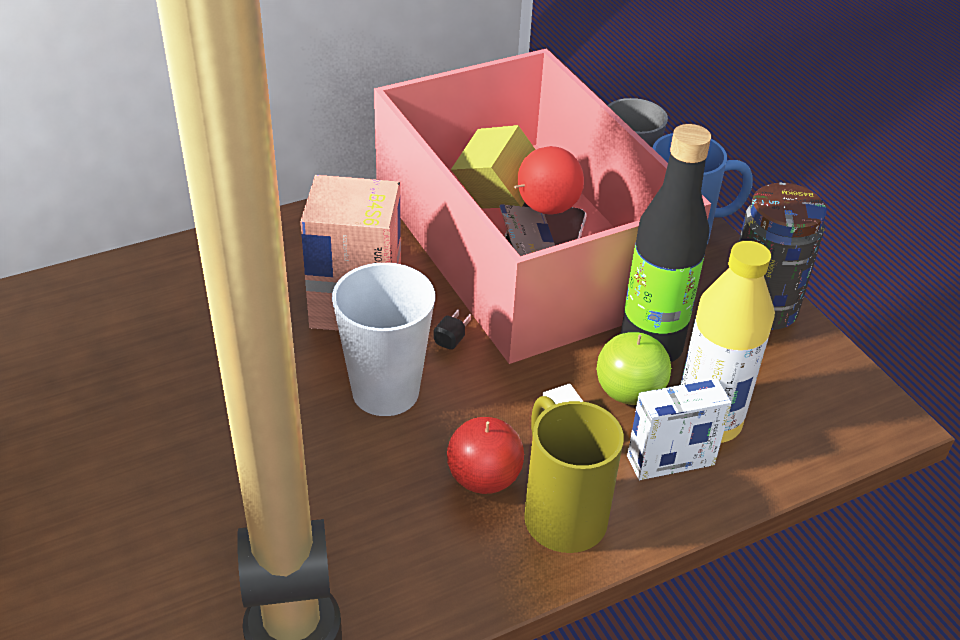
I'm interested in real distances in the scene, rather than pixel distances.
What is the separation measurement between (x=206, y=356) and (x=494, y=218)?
33.8 centimetres

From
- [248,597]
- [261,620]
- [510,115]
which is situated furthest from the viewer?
[510,115]

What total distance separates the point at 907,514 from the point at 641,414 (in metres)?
1.10

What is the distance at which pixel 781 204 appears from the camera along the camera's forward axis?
103.4 centimetres

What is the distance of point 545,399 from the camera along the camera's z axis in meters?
0.90

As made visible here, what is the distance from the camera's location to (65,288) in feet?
3.63

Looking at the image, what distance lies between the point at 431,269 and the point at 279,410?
537 millimetres

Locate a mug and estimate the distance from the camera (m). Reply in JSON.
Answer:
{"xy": [569, 490], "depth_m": 0.852}

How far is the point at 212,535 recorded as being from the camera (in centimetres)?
90.2

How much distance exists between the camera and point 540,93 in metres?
1.26

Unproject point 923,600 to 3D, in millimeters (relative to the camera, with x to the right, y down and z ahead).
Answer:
(664, 420, 1733)

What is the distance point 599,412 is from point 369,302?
0.23 m

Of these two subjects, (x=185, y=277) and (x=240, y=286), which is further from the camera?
(x=185, y=277)

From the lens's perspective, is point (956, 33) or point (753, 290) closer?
point (753, 290)

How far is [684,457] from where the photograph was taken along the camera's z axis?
95.5cm

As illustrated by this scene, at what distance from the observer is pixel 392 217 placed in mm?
1003

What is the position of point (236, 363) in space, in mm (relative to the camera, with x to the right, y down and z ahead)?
(-124, 22, 591)

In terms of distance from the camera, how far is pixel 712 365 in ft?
3.07

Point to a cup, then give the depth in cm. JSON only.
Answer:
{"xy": [384, 351], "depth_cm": 93.5}
